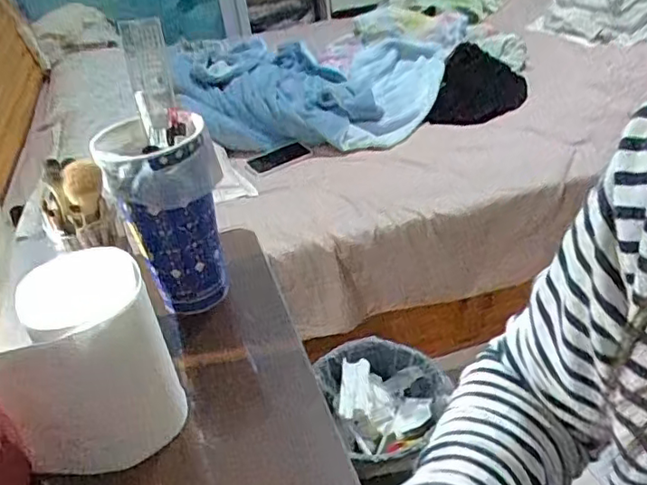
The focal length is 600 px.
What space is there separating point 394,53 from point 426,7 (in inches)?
17.08

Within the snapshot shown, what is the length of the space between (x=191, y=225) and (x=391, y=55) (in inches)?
58.22

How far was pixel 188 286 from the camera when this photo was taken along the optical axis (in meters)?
0.52

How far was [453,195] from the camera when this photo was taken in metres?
1.29

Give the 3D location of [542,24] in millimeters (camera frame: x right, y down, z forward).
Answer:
(753, -748, 2051)

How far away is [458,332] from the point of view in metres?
1.46

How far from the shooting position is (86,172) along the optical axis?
0.42 meters

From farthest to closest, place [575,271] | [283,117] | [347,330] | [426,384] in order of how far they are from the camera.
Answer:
1. [283,117]
2. [347,330]
3. [426,384]
4. [575,271]

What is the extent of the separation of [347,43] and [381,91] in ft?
1.09

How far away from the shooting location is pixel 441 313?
139.7 cm

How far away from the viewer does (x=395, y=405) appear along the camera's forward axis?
3.494 feet

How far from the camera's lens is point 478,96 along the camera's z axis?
1651 mm

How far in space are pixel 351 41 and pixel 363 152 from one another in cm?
57.9

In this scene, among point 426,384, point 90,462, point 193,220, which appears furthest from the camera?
point 426,384

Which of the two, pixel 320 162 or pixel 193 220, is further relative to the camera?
pixel 320 162

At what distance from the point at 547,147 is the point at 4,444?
1.31 meters

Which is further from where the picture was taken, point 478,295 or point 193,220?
point 478,295

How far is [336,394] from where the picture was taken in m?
1.11

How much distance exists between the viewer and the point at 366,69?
1.77 meters

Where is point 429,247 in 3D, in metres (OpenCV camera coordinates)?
(0.221, 0.010, 1.244)

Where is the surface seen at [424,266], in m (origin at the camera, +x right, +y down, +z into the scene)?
(0.215, 0.051, 1.268)

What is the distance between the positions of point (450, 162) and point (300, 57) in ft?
2.00

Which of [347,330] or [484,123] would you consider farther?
[484,123]
